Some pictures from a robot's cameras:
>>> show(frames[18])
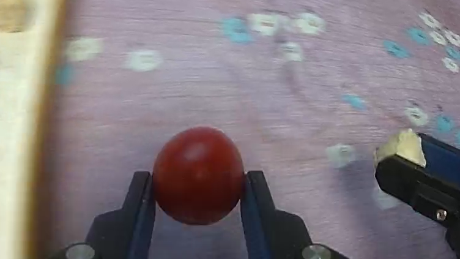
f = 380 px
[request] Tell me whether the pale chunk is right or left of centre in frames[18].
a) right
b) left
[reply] a)
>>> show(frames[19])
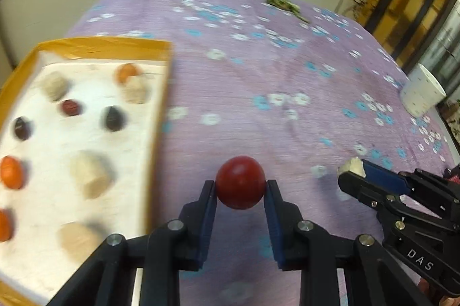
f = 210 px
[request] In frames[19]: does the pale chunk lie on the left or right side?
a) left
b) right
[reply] b)
